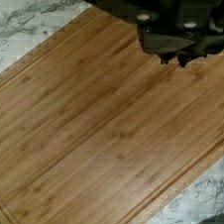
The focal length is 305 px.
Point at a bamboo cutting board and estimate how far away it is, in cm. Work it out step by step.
Location: (104, 134)
Opposite edges: (48, 40), (169, 202)
Size in pixels = sqrt((169 - 48)**2 + (202 - 40)**2) = 202 px
Actual size ~ 29.3 cm
Depth = focal length * actual size / size in pixels = 305 * 29.3 / 202 = 44.2 cm
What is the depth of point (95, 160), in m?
0.423
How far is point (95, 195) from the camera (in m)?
0.415
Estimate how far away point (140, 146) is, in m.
0.425
